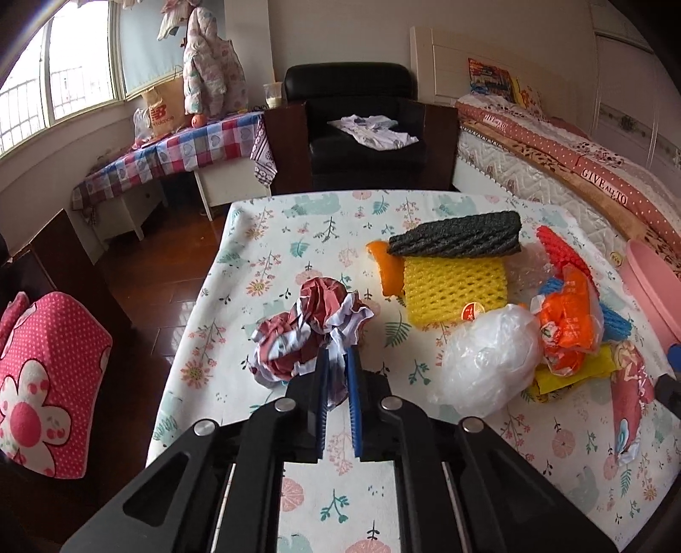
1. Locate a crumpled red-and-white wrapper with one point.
(306, 334)
